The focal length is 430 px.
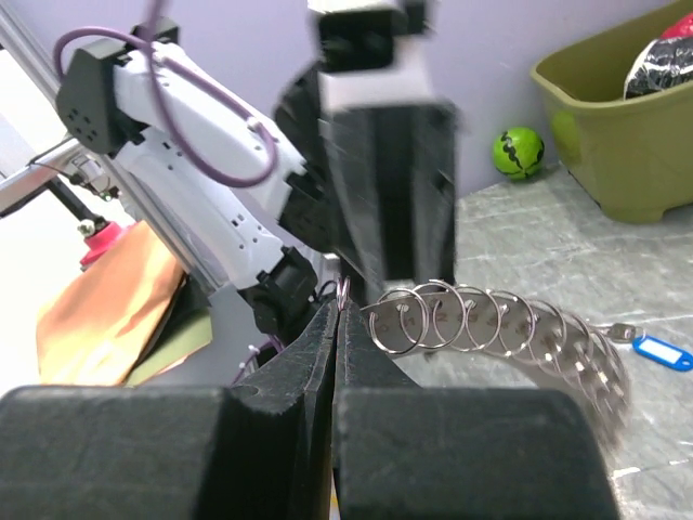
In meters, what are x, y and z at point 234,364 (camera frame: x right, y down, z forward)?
(-0.180, 0.160, 0.634)

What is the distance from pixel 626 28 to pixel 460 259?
0.41 meters

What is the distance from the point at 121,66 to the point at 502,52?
0.55 meters

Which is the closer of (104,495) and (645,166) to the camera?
(104,495)

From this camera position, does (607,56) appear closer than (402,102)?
No

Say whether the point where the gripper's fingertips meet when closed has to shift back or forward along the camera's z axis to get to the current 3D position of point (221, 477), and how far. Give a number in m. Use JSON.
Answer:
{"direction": "back", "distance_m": 0.115}

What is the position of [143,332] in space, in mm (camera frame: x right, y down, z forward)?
(-388, 136, 777)

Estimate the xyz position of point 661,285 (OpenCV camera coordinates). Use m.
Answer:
(0.320, 0.029, 0.440)

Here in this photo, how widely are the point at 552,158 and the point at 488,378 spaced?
44.8 cm

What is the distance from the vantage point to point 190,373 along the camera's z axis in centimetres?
66.6

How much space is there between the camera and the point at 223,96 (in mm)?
369

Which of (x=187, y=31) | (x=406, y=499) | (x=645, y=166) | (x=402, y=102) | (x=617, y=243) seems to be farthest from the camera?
(x=187, y=31)

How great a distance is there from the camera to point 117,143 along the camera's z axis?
40.6 cm

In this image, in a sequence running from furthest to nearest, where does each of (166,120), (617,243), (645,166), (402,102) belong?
(617,243), (645,166), (166,120), (402,102)

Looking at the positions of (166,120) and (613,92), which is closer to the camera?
(166,120)

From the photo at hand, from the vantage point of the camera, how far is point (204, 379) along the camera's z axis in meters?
0.64

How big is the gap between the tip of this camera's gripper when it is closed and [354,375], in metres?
0.07

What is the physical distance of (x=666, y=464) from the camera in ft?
1.04

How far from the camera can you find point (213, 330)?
0.73 m

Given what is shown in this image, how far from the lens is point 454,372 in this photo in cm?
46.4

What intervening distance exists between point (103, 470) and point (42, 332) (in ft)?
3.32

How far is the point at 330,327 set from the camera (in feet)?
0.38

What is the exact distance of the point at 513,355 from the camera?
0.468 ft

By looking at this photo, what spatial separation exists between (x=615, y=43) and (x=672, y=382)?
1.654ft

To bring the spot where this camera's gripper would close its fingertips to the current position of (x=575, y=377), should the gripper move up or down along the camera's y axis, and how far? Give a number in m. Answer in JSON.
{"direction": "down", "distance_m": 0.023}

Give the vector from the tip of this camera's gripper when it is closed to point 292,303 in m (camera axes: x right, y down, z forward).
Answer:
(-0.067, 0.036, 0.350)

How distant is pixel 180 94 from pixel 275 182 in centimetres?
10.9
